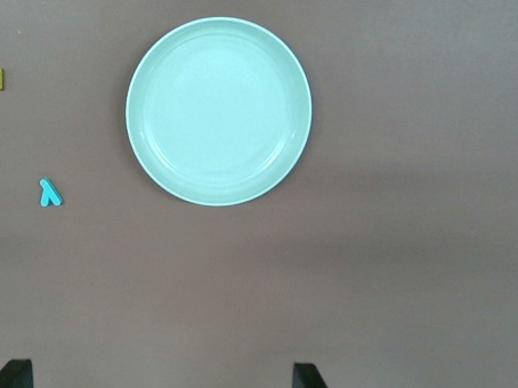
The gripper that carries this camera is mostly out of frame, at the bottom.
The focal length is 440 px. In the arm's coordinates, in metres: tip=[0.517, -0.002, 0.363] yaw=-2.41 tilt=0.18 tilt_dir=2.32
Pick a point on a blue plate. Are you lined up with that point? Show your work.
Blue plate: at (219, 98)
Where the gripper would land: (181, 173)
Error right in the picture ≈ 0.045 m
Error up in the picture ≈ 0.082 m
Picture right, in the arm's axes = (cos(yaw), sin(yaw)) = (cos(-2.41), sin(-2.41)) = (-0.744, -0.668)
Picture up, in the arm's axes = (-sin(yaw), cos(yaw)) = (0.668, -0.744)
Move = error right × picture right + error up × picture up = 0.045 × (-0.744, -0.668) + 0.082 × (0.668, -0.744) = (0.021, -0.091) m
Goal = tip + move = (0.517, -0.002) + (0.021, -0.091) = (0.538, -0.093) m
Distance to move = √(0.021² + (-0.091)²) = 0.093 m
Lined up (within 0.02 m)? 0.093 ≥ 0.02, so no
